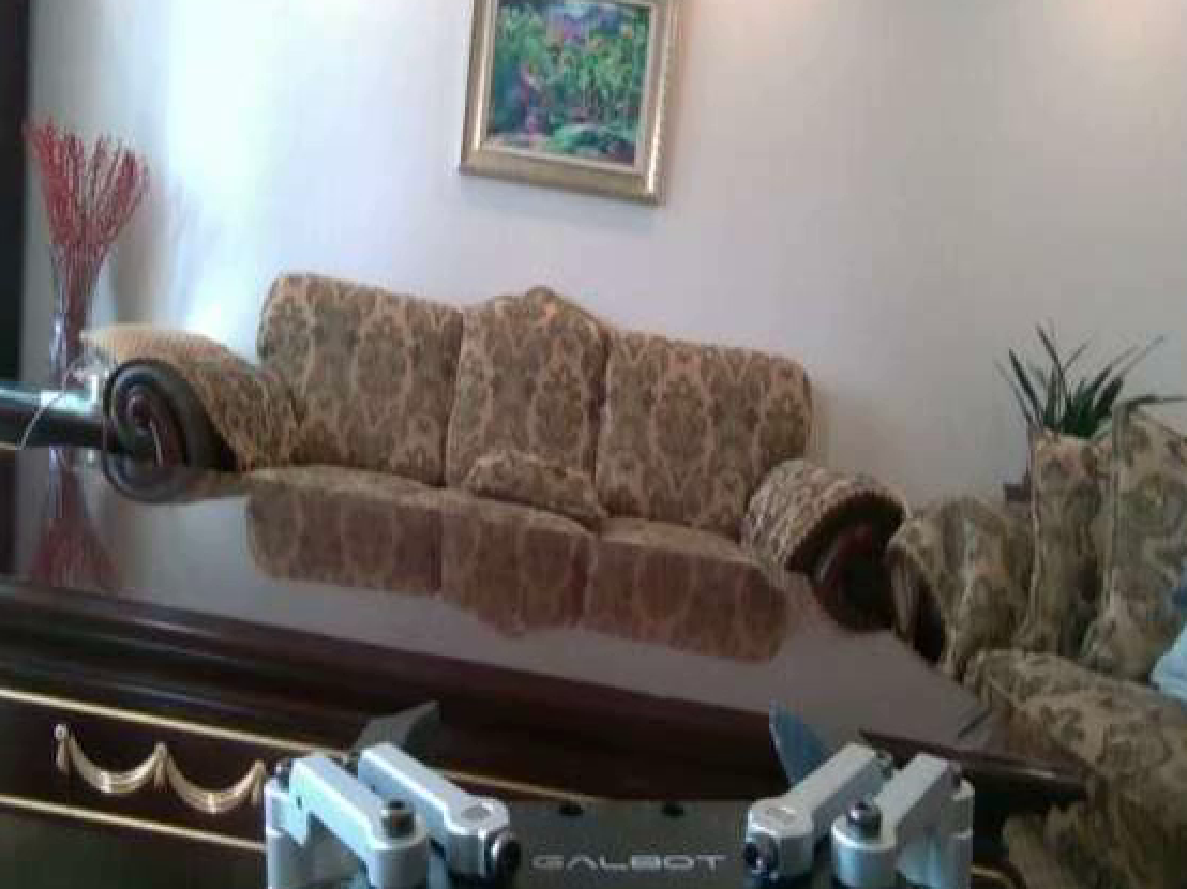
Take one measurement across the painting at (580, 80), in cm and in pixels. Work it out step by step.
Actual span: about 79.3 cm
Edges: (471, 71), (670, 88)
Span in pixels = sqrt((670 - 471)^2 + (88 - 71)^2) = 200 px
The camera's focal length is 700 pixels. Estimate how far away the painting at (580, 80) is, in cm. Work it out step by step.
Distance from the camera = focal length * actual span / span in pixels = 700 * 79.3 / 200 = 277.6 cm
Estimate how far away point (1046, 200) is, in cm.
276.1
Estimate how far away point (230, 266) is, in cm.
287.9
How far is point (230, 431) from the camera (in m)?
2.068
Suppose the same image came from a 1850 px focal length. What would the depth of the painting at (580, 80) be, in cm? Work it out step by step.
Distance from the camera = focal length * actual span / span in pixels = 1850 * 79.3 / 200 = 733.5 cm
